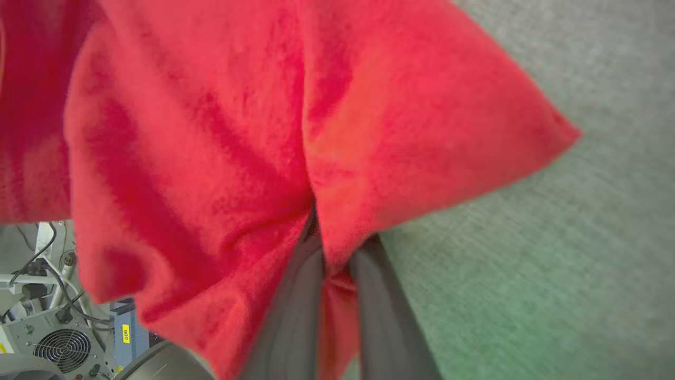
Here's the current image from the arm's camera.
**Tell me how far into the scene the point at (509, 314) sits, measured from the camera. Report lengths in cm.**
roughly 6.9 cm

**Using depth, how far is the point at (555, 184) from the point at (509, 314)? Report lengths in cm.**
roughly 3.7 cm

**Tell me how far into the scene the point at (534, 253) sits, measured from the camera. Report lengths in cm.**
roughly 6.6 cm

